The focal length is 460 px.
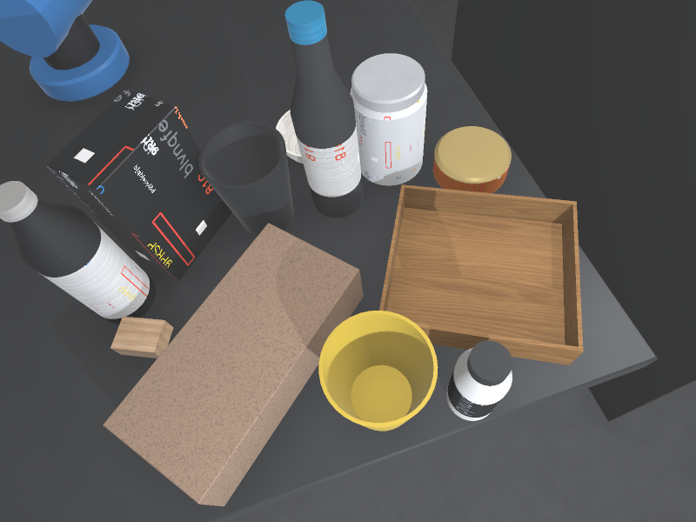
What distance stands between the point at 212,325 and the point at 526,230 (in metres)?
0.339

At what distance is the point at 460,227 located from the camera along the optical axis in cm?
51.3

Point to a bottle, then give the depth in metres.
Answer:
(76, 254), 0.392 metres

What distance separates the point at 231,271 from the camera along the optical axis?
0.445 m

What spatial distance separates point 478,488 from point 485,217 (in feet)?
2.424

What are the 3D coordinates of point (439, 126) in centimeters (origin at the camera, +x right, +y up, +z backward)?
(11.7, 17.2, -59.3)

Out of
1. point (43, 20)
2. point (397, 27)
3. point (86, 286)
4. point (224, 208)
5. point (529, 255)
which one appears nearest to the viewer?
point (86, 286)

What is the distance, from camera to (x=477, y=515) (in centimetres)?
98.0

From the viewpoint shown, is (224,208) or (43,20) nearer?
(224,208)

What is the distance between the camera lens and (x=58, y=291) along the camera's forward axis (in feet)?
1.722

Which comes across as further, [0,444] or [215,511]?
[0,444]

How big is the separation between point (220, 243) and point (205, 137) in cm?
17.5

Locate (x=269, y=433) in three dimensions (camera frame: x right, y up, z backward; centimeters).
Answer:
(-7.1, -15.5, -41.8)

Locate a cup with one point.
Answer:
[246,164]

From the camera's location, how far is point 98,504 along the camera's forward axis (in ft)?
1.351

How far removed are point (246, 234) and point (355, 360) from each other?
0.211 metres

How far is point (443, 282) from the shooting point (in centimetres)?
48.3

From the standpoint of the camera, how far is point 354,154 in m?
0.468

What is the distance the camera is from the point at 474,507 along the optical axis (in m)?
0.987
